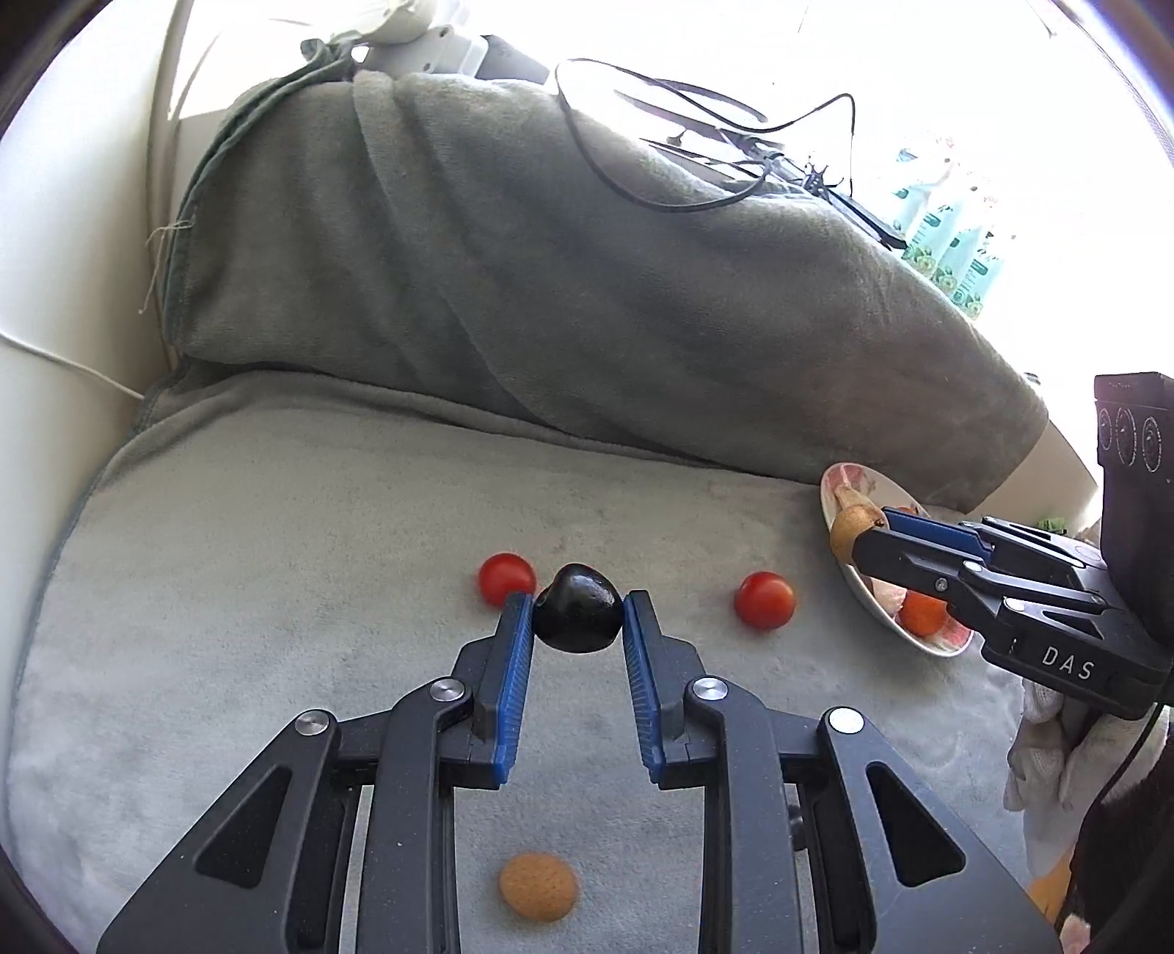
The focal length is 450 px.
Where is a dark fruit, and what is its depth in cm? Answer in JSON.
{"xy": [577, 608], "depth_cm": 11.1}
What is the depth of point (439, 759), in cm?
6.3
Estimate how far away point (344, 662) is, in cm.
15.4
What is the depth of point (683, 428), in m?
0.289
